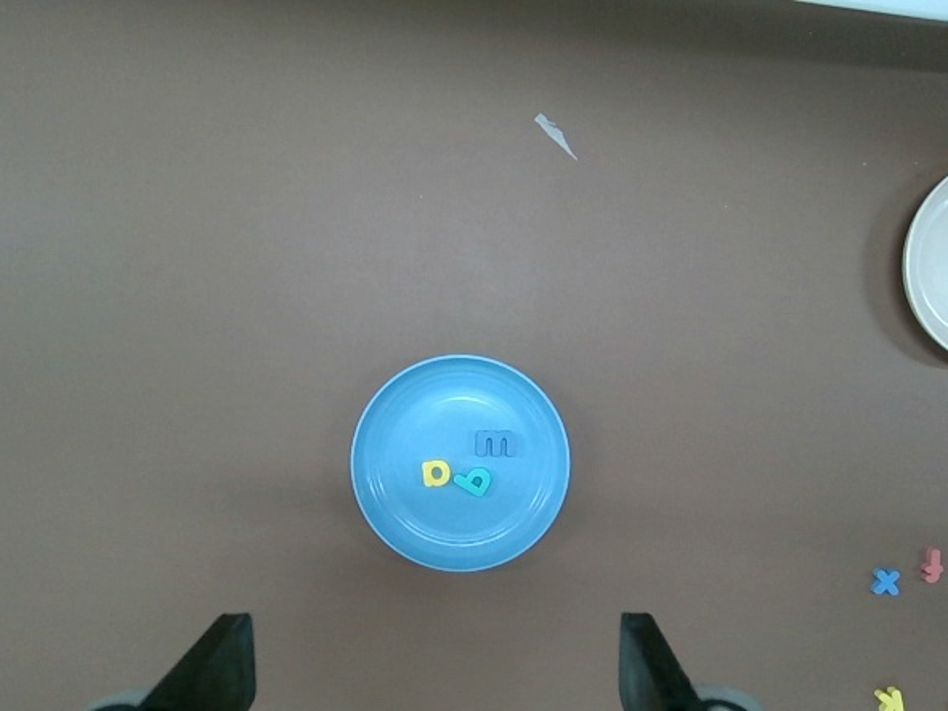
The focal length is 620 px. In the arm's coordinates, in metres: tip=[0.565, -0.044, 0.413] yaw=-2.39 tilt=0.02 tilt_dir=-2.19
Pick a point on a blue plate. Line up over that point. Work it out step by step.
Blue plate: pixel (461, 445)
Where the gripper would land: (457, 422)
Offset right in the image ≈ 0.004 m
Offset up in the image ≈ -0.021 m
Image right, in the arm's axes = (cos(yaw), sin(yaw)) = (cos(-2.39), sin(-2.39)) = (-0.731, -0.683)
Image up, in the arm's axes = (-sin(yaw), cos(yaw)) = (0.683, -0.731)
Move = offset right × image right + offset up × image up = 0.004 × (-0.731, -0.683) + (-0.021) × (0.683, -0.731) = (-0.017, 0.013) m
New position = tip + move = (0.565, -0.044) + (-0.017, 0.013) = (0.548, -0.031) m
Distance to move = √((-0.017)² + 0.013²) = 0.021 m
Lined up already (within 0.02 m)? 0.021 ≥ 0.02, so no
